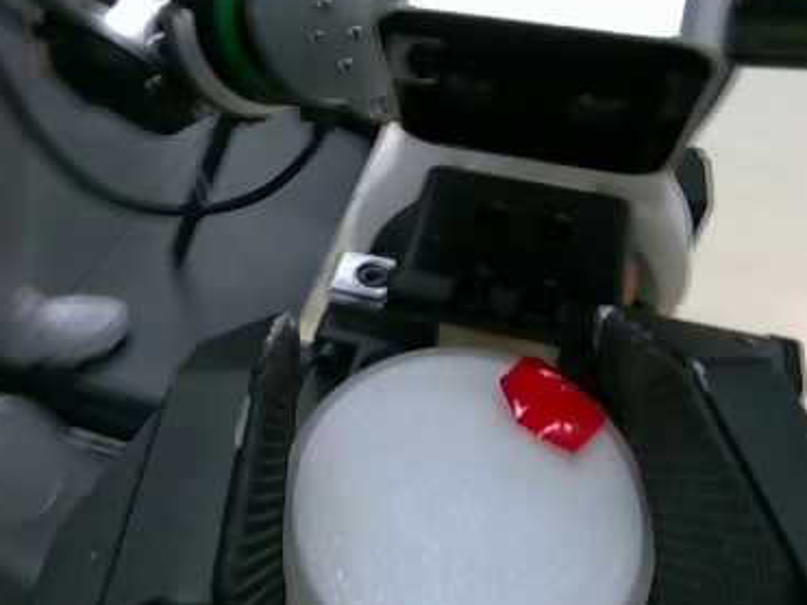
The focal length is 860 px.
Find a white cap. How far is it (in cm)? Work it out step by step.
Position in the image: (473, 560)
Endpoints: (288, 548), (650, 578)
Span in pixels = √((650 - 288)² + (578 - 548)²) = 363 px
True span ≈ 3.5 cm
Distance = focal length · true span / span in pixels = 860 · 3.5 / 363 = 8.3 cm
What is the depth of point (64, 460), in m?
0.452
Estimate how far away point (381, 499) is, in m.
0.086
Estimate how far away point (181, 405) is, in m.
0.074
